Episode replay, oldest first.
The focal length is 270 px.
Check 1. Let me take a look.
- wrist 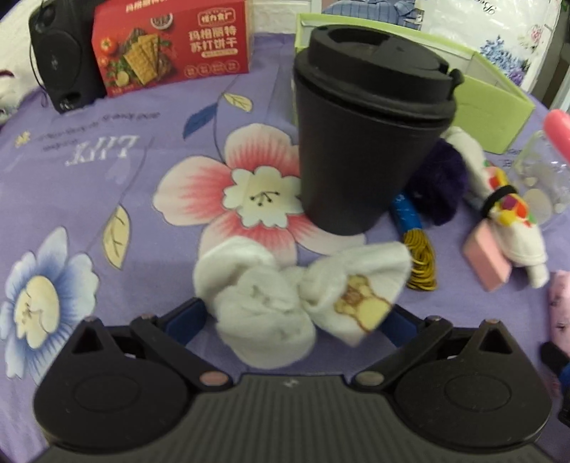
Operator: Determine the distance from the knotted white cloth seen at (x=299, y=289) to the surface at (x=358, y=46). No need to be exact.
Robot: 12 cm
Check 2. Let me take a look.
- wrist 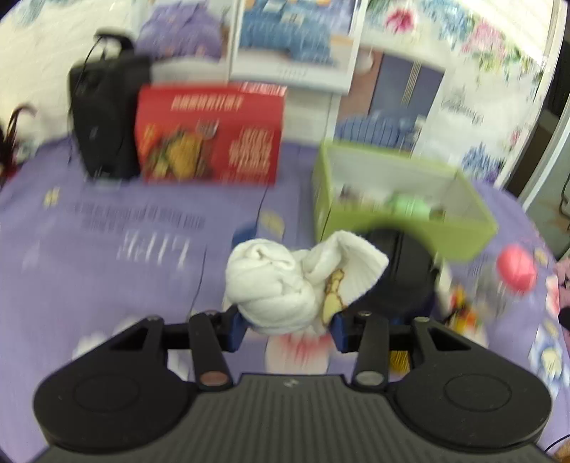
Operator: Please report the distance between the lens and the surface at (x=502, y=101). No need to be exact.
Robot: 40 cm
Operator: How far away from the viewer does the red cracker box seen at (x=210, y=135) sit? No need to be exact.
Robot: 36 cm
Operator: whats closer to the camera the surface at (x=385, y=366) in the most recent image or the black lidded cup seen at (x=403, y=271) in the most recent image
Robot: the surface at (x=385, y=366) in the most recent image
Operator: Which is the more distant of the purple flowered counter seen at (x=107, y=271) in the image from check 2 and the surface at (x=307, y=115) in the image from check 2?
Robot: the surface at (x=307, y=115) in the image from check 2
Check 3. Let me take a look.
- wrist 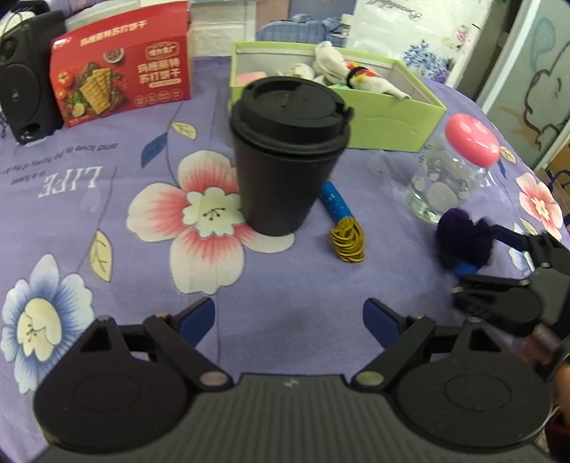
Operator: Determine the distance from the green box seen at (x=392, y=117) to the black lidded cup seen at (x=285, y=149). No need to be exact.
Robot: 21 cm
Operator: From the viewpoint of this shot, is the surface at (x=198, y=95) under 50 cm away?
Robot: yes
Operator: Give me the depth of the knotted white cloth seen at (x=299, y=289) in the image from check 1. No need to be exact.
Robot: 12 cm
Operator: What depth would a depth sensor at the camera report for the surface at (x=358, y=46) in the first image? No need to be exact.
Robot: 11 cm
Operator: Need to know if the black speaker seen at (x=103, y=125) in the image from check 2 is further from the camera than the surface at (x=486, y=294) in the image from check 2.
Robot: yes
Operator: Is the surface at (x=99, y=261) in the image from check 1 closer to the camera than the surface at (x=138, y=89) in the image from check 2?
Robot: yes
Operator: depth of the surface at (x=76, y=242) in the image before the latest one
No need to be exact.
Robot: 28 cm
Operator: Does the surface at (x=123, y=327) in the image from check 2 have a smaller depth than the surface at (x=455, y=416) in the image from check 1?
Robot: no
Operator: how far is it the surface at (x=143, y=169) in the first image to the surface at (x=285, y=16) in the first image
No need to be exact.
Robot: 35 cm
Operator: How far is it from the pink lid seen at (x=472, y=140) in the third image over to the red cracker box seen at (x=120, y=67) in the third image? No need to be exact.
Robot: 44 cm
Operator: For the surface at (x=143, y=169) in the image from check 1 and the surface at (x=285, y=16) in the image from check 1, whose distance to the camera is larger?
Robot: the surface at (x=285, y=16) in the image from check 1
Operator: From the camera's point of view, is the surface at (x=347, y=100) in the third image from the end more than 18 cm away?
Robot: no
